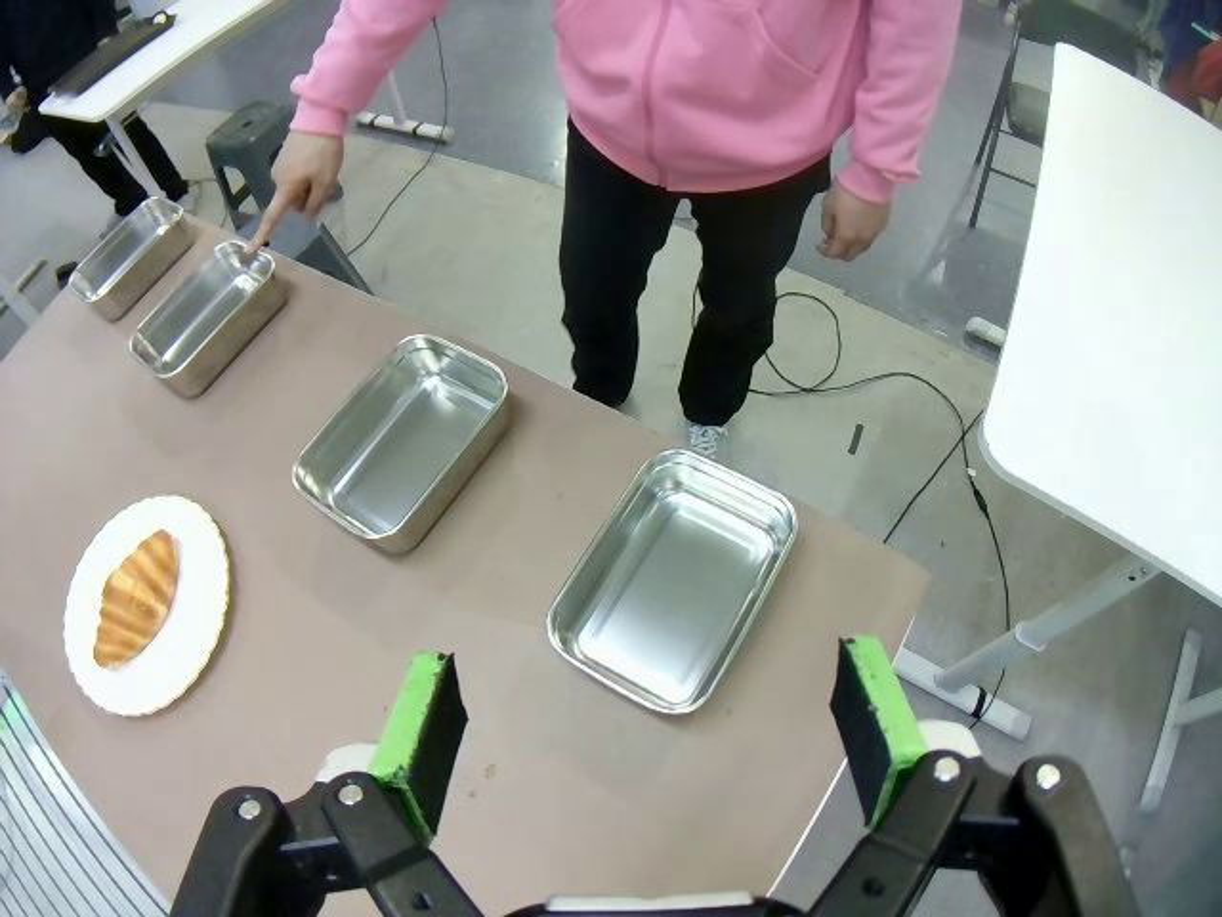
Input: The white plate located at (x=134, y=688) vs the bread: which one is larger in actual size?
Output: The white plate.
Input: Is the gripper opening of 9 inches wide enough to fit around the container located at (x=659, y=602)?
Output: Yes.
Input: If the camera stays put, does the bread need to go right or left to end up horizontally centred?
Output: Right.
